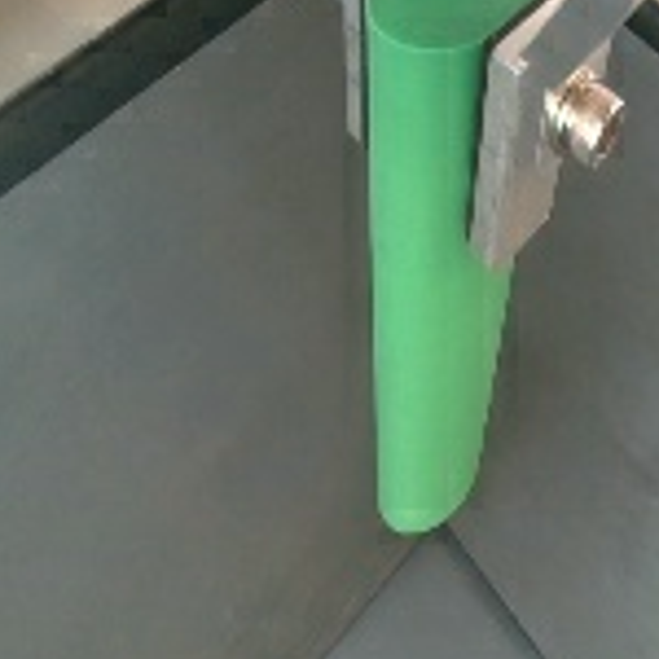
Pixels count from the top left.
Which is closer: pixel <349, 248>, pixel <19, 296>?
pixel <19, 296>
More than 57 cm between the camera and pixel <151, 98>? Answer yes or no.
no
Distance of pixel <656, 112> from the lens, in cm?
28.8
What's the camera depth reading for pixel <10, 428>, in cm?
26.6
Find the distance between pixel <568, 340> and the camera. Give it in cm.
31.3
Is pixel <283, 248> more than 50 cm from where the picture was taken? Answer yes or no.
no
